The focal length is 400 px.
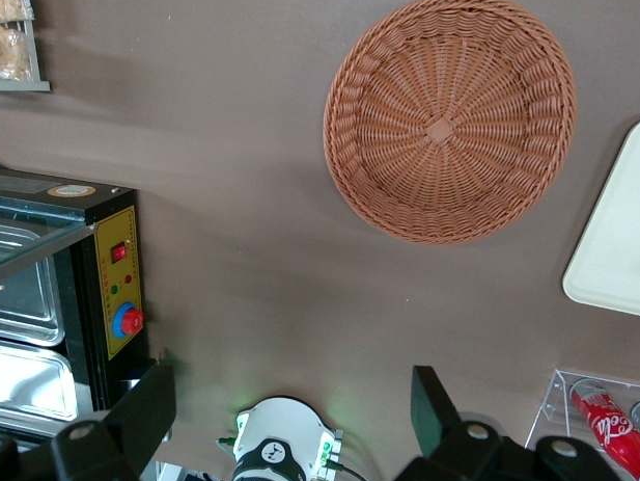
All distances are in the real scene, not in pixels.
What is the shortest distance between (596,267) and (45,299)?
80.7 cm

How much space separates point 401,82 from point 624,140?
0.292m

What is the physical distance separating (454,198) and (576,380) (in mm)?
366

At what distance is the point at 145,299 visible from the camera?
0.718m

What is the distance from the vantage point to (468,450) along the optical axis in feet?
0.315

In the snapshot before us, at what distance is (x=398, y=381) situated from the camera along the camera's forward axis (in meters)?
0.691

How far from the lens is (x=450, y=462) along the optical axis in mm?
90

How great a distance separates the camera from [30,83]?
0.571m

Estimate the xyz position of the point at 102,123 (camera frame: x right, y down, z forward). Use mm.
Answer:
(-329, -177, 611)

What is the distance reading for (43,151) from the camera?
0.645m

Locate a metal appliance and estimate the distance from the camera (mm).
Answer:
(54, 289), 580 mm

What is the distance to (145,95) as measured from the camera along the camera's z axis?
0.583 m

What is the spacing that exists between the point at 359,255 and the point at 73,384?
503mm

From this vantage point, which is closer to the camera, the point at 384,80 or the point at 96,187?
the point at 384,80

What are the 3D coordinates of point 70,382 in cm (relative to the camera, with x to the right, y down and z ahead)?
(-40.2, 22.9, 64.8)

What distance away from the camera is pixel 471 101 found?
0.509 metres

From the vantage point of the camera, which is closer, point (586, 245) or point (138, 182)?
point (586, 245)

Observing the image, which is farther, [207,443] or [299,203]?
[207,443]
